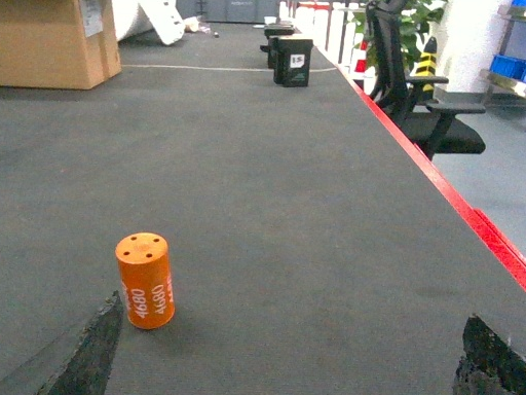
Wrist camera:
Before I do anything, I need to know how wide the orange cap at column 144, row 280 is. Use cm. About 4.2 centimetres across.
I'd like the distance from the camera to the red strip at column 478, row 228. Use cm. Maybe 56.1 centimetres.
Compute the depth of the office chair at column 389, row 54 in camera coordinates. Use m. Approximately 1.839 metres.
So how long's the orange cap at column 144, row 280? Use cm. It measures roughly 9.2 centimetres.
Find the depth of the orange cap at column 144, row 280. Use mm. It's roughly 356 millimetres from the lens.
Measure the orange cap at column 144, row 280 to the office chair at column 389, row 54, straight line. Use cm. Looks like 184.6 centimetres.
